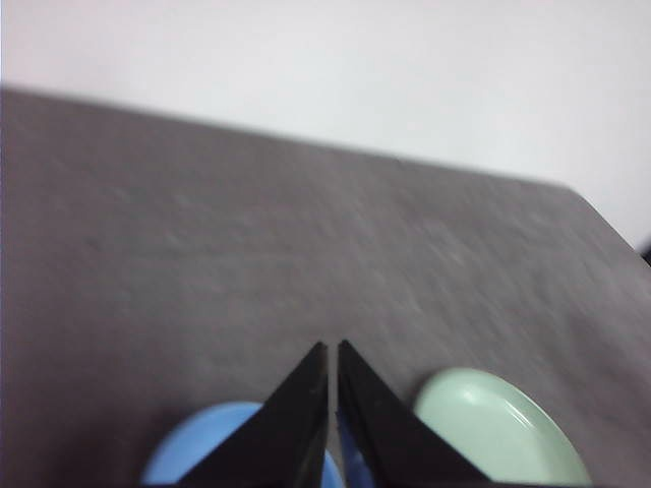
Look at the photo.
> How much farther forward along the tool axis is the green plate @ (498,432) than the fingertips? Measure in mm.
287
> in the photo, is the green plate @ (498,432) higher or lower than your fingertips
lower
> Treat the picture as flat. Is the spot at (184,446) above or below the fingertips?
below
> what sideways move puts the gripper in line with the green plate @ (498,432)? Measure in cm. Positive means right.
17.5
